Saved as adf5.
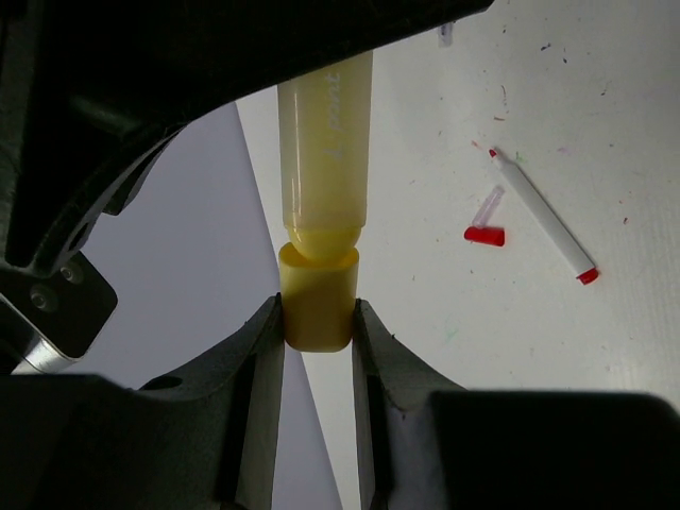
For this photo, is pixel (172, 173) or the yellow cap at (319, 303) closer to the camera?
The yellow cap at (319, 303).

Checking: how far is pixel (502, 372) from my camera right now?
0.347 m.

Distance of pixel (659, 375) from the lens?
0.244 m.

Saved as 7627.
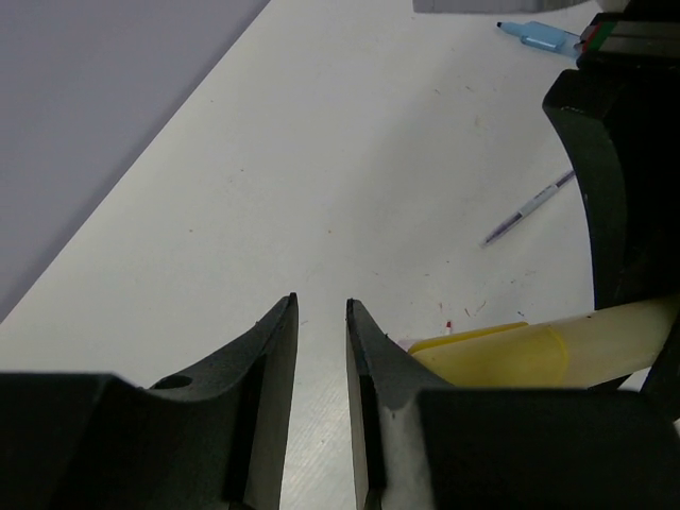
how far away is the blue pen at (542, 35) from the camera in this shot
0.479 m.

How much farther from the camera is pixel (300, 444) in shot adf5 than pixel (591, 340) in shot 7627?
0.602 m.

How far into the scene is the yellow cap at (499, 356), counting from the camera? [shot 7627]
0.101 m.

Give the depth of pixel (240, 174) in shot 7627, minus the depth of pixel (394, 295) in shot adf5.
0.085 m.

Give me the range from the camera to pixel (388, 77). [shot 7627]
0.523 m.

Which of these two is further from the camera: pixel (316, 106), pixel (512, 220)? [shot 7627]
Pixel (316, 106).

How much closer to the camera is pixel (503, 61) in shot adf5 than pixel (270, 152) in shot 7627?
0.255 m.

